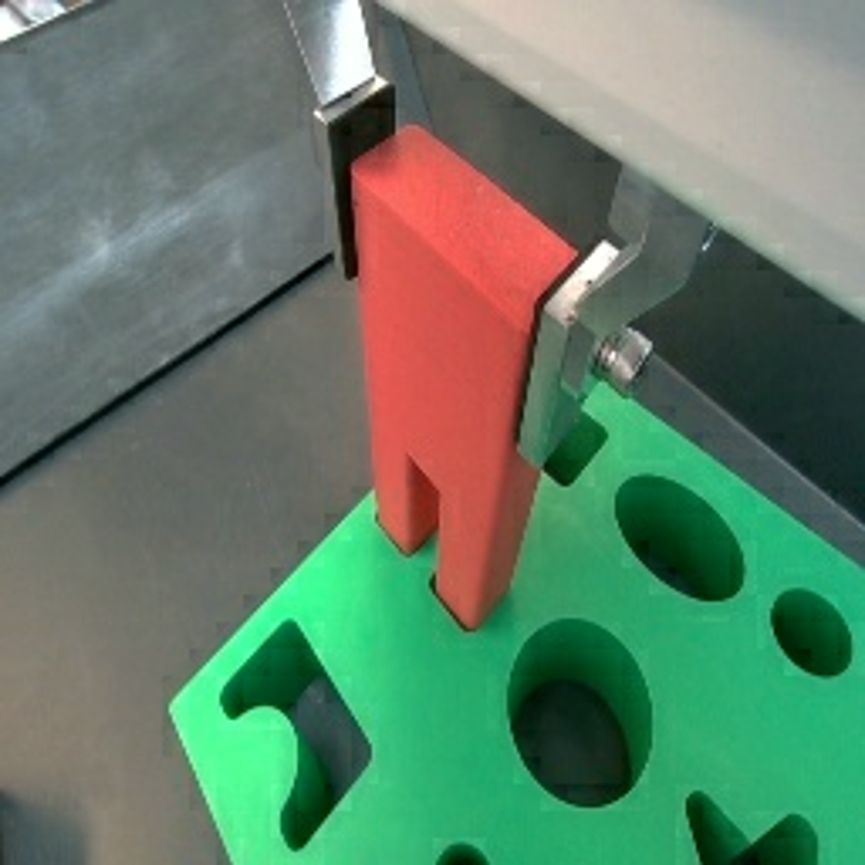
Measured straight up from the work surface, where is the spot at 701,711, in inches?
2.0

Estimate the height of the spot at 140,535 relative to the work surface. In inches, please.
0.0

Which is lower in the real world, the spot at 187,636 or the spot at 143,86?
spot at 187,636

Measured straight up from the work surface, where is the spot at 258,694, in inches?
1.1

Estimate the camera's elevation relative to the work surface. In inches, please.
10.1

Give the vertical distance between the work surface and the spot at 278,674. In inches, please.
1.0

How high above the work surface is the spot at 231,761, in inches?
2.0

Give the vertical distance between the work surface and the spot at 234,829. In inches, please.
2.0

